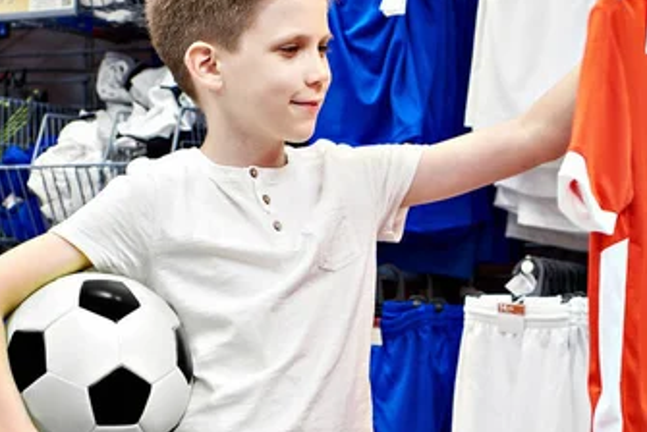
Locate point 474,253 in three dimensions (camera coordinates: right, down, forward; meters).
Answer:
(0.38, 0.10, 3.65)

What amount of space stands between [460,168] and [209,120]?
36 cm

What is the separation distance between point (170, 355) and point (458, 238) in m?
1.81

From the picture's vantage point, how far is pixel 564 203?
2005 millimetres

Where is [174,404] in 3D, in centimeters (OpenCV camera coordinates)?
(-19, 25, 190)

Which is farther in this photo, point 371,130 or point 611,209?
point 371,130

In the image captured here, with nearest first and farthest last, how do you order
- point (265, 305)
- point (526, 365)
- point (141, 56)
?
point (265, 305), point (526, 365), point (141, 56)

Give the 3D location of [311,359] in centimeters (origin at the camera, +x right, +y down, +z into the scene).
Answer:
(-2, 19, 194)

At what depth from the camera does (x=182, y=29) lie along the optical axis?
6.80ft

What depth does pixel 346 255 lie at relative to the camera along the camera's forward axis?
2017mm

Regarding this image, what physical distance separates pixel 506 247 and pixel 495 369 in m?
0.56

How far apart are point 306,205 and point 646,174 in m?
0.51

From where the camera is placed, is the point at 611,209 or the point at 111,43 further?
the point at 111,43

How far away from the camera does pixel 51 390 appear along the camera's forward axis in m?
1.93

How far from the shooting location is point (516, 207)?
336cm

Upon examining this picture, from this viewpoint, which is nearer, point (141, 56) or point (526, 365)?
point (526, 365)

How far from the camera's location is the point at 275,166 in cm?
204

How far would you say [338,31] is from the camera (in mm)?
3661

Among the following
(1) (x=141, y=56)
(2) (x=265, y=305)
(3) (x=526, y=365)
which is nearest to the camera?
(2) (x=265, y=305)

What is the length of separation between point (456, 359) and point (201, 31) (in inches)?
66.2

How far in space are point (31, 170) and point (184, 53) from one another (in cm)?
213

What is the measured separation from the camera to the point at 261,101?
1.97 m

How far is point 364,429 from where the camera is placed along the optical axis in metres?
1.99
